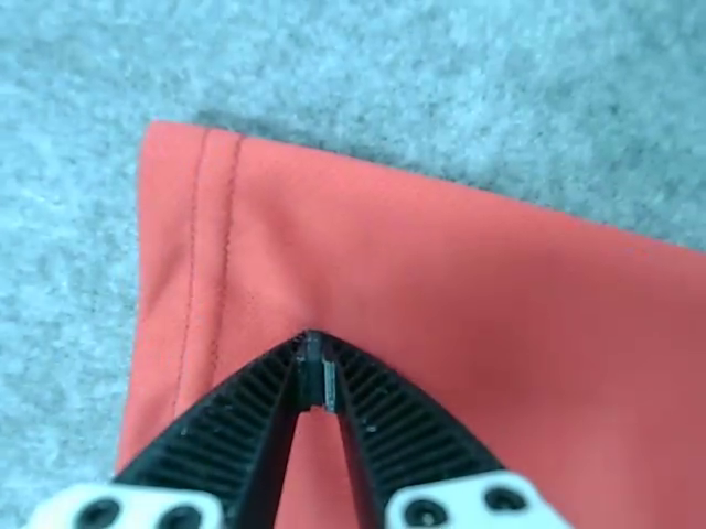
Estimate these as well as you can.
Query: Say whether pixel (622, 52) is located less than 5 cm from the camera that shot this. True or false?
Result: False.
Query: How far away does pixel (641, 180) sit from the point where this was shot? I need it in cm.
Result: 12.6 cm.
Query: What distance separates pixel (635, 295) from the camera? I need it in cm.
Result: Maybe 12.2 cm.
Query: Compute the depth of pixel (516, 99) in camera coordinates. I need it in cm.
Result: The depth is 12.1 cm.
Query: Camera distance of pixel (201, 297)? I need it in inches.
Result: Around 4.8 in.
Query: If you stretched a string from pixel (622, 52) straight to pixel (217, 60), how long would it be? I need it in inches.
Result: roughly 3.7 in
